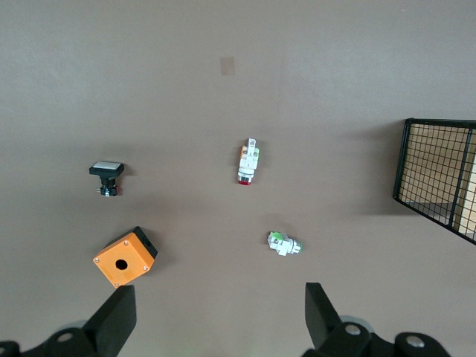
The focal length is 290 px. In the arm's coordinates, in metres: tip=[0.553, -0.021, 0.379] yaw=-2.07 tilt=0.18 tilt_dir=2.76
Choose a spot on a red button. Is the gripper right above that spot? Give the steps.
Red button: at (248, 161)
Spot straight below the gripper: (230, 161)
Gap right in the image ≈ 0.032 m
Gap up in the image ≈ 0.005 m
Image right, in the arm's axes = (cos(yaw), sin(yaw)) = (cos(-2.07), sin(-2.07)) = (-0.479, -0.878)
Image up, in the arm's axes = (-sin(yaw), cos(yaw)) = (0.878, -0.479)
Move = gap right * image right + gap up * image up = 0.032 * (-0.479, -0.878) + 0.005 * (0.878, -0.479) = (-0.011, -0.030) m
New position = tip + move = (0.553, -0.021) + (-0.011, -0.030) = (0.542, -0.051) m
Length of the move = sqrt((-0.011)^2 + (-0.030)^2) = 0.032 m
Lined up (within 0.02 m)? 0.032 >= 0.02, so no
